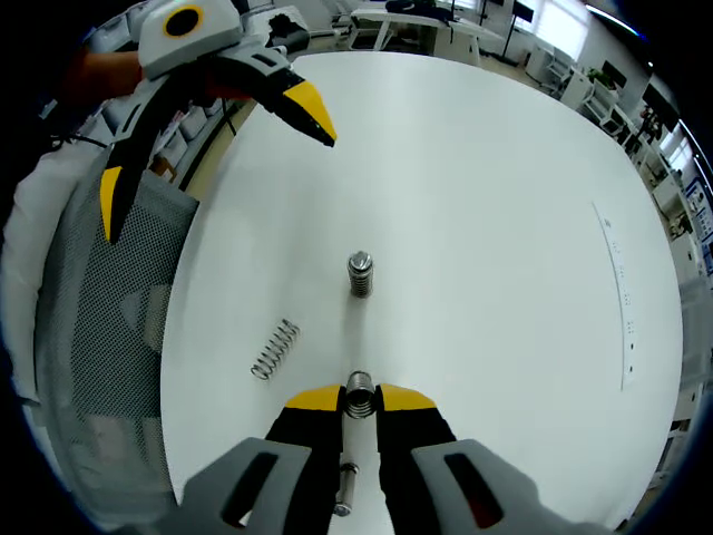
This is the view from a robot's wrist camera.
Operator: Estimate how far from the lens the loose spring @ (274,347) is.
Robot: 17.7 cm
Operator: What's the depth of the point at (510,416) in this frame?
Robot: 15.1 cm
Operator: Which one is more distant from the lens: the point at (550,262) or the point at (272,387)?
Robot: the point at (550,262)
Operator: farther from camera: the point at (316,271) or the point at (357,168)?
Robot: the point at (357,168)
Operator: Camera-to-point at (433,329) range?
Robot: 18.1 cm
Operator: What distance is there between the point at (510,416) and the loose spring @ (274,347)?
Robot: 21.7 cm
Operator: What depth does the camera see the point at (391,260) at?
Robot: 20.2 cm
